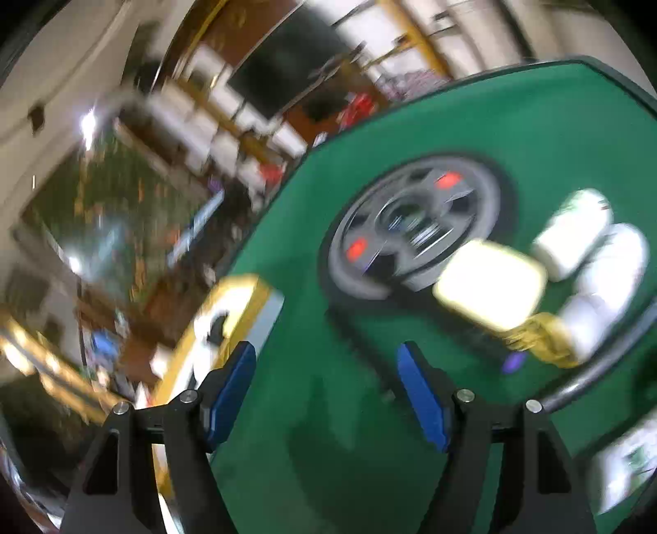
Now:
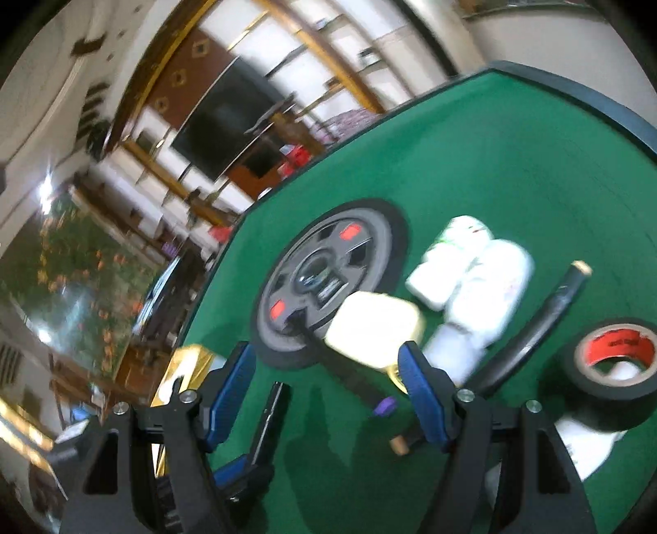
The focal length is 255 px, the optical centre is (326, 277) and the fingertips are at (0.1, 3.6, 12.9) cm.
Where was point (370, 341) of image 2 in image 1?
[491, 300]
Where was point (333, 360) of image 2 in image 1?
[436, 315]
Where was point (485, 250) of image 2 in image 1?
[611, 229]
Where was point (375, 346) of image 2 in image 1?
[497, 306]
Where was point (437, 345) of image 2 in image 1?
[568, 315]
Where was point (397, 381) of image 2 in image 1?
[526, 344]
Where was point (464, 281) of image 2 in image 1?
[595, 256]
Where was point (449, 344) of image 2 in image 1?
[581, 315]
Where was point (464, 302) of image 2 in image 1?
[599, 277]
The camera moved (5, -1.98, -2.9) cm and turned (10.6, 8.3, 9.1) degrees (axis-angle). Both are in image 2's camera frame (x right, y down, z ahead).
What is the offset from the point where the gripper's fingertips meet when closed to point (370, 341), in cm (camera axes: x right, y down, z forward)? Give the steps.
Same point in image 1: (491, 300)
Lens distortion: too large to triangulate
Estimated depth ≈ 15.8 cm
Right of the camera ≈ 2.8 cm
Down from the camera ≈ 4.1 cm
From the fingertips = (right, down, depth) − fingertips = (2.8, 4.1, 15.8) − (0.1, 3.6, 12.9) = (2.7, 0.5, 2.9) cm
Between the fingers? no
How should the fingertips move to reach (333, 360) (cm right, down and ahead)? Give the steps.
Same point in image 1: (436, 315)
Lens distortion: too large to triangulate
Estimated depth ≈ 19.3 cm
Right of the camera ≈ 0.6 cm
Down from the camera ≈ 6.6 cm
From the fingertips = (right, down, depth) − fingertips = (0.6, 6.6, 19.3) − (0.1, 3.6, 12.9) = (0.5, 3.0, 6.4) cm
Between the fingers? no
